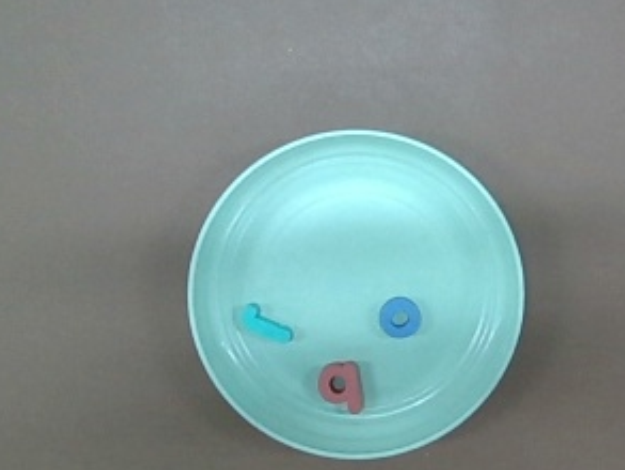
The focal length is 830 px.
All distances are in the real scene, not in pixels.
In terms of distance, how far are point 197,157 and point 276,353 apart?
129mm

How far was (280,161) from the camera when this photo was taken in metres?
0.491

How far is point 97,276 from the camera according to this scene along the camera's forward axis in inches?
20.80

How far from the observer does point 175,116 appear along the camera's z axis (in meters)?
0.509

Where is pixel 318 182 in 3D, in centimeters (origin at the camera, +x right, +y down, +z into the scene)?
(0.5, -3.2, 50.2)

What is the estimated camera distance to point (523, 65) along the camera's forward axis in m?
0.486

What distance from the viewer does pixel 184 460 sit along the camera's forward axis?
0.542 metres

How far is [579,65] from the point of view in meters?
0.483

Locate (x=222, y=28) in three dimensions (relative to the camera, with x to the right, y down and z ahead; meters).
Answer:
(-0.052, -0.123, 0.499)

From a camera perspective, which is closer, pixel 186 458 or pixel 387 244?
pixel 387 244

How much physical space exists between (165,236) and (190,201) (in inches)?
1.04

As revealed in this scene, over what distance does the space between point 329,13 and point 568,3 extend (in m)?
0.144

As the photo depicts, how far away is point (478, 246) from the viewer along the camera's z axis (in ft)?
1.619

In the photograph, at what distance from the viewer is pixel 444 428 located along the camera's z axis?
496 millimetres

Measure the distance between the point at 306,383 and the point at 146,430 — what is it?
10.6 cm

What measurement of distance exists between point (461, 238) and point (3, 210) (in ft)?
0.911

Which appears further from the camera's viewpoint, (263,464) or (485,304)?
(263,464)

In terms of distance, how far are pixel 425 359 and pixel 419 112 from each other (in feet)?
0.503

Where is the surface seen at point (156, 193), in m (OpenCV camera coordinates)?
(-0.092, -0.026, 0.517)

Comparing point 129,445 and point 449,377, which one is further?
point 129,445

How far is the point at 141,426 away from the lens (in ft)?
1.774
